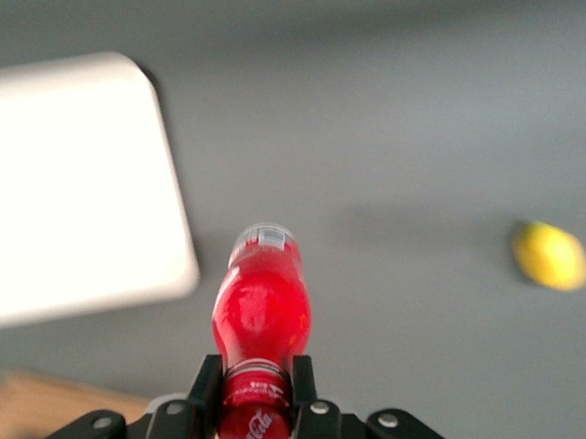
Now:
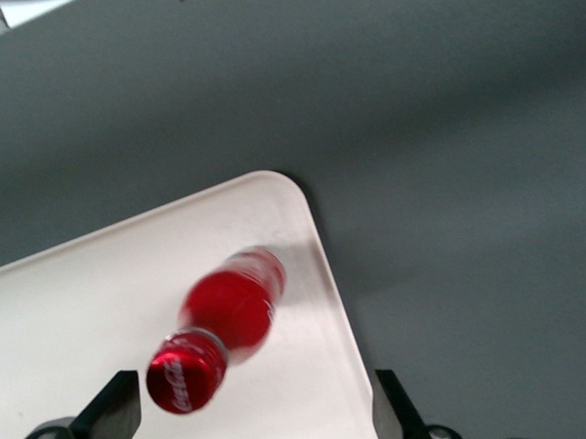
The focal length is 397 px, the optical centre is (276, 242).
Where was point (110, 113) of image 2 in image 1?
out of view
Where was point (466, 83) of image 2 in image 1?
[277, 23]
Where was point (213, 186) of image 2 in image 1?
[83, 62]
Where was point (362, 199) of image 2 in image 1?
[193, 95]
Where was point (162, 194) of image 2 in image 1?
[41, 60]
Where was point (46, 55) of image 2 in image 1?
out of view
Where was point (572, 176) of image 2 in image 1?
[337, 108]
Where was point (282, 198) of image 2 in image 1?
[134, 82]
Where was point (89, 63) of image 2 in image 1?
out of view
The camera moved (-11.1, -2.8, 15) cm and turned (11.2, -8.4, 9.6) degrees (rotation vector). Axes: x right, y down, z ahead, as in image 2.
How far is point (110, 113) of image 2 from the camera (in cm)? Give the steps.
Same point in image 1: out of view, so can't triangulate
Depth ≈ 31.2 cm
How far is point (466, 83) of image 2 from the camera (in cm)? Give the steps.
Same point in image 1: (277, 23)
Lens distortion: small
Corrected for the turn = (277, 23) rotated by (-11.2, 8.4, -9.6) degrees = (305, 112)
Shift in x = 305 - 466 = -161 px
Pixels from centre = 305 - 276 = 29 px
Depth = (focal length × move right - pixels from centre × move ahead) / shift = (397 × (-11.1) - 29 × 15) / (-161) = (-4406.7 - 435) / (-161) = -4841.7 / (-161) = 30.1 cm
